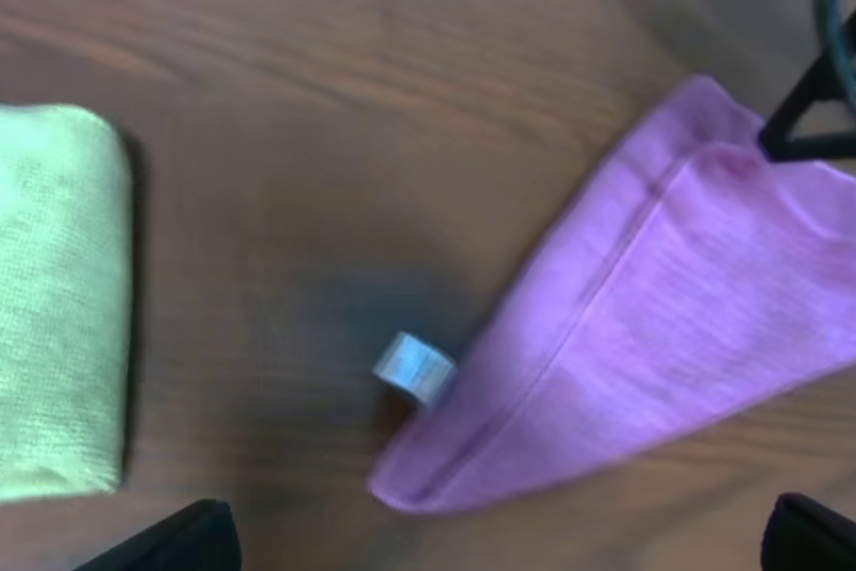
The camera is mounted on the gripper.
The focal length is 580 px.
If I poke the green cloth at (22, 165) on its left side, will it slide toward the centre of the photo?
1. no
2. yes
2
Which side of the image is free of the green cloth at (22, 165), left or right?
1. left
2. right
2
